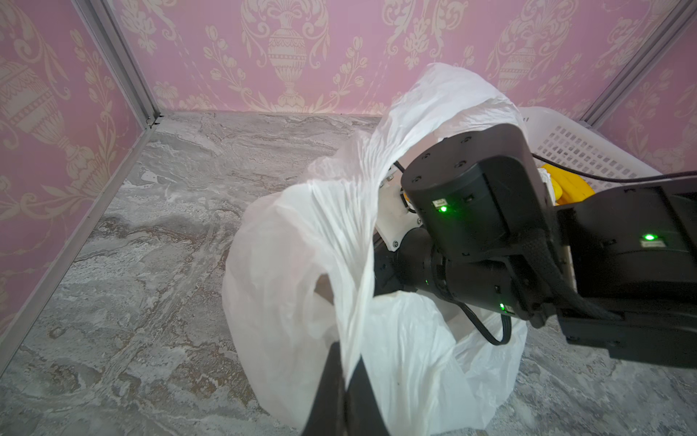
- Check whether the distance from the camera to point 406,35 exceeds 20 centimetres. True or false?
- true
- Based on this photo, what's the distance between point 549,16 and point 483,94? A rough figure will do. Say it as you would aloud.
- fifty-six centimetres
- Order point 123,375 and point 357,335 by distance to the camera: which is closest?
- point 357,335
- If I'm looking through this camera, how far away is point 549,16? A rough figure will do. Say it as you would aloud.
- fifty-four centimetres
